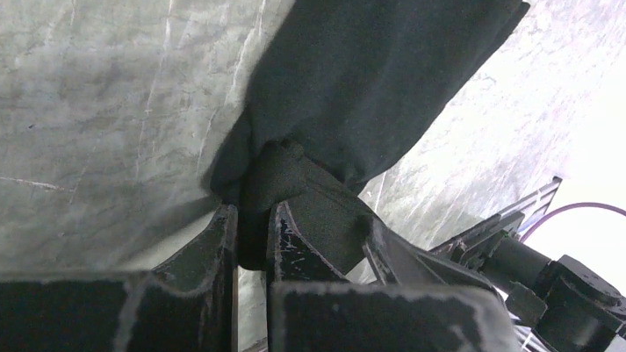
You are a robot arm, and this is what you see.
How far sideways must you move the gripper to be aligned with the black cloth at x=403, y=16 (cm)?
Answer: 6.5 centimeters to the right.
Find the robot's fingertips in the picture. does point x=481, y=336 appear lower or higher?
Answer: Lower.
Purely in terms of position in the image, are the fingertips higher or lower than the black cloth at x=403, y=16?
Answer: Lower.
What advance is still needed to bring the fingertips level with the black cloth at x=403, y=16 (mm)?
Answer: About 83 millimeters.
